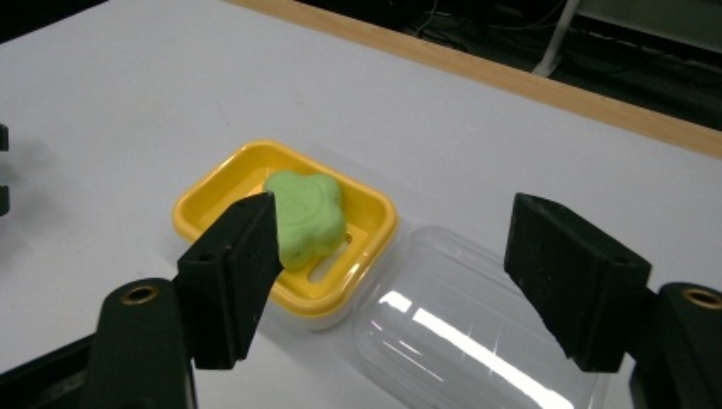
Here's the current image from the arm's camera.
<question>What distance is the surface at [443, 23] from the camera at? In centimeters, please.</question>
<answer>181.8</answer>
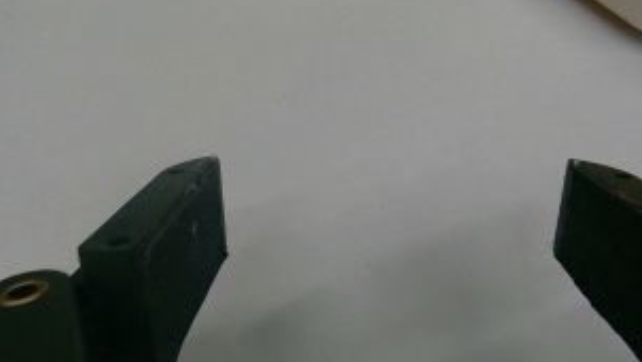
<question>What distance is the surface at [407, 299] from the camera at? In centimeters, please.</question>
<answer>15.1</answer>
